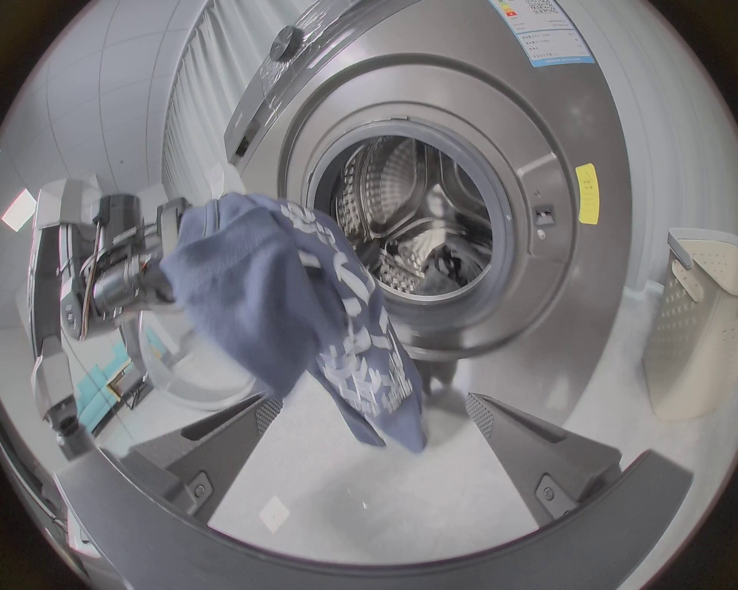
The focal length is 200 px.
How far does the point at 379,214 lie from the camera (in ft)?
1.918

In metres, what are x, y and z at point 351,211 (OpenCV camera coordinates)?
(-0.053, -0.253, 0.575)

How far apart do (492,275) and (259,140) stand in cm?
44.1

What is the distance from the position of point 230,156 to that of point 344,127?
303 mm

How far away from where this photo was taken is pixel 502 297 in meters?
0.226

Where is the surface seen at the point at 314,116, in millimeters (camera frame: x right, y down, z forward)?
(-76, -248, 216)

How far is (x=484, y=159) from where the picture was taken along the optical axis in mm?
156

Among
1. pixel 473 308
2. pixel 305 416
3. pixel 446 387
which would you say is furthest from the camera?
pixel 305 416

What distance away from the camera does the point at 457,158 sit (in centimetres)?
16.9

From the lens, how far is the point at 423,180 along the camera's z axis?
1.470 feet

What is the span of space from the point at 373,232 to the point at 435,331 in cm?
41.8

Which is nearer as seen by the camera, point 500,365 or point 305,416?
point 500,365

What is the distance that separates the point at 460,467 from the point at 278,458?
1.820 feet

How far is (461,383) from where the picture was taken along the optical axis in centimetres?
35.6

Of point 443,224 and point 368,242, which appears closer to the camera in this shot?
point 443,224

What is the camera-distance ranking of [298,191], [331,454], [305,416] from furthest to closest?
[305,416] > [331,454] > [298,191]

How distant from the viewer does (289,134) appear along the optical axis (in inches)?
9.75

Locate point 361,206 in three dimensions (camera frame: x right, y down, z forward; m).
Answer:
(-0.024, -0.277, 0.598)

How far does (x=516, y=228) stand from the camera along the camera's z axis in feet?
0.576

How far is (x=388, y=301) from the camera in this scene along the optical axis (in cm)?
42.0

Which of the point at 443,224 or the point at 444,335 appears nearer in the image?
the point at 444,335

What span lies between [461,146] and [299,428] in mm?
835

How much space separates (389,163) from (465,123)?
385 mm
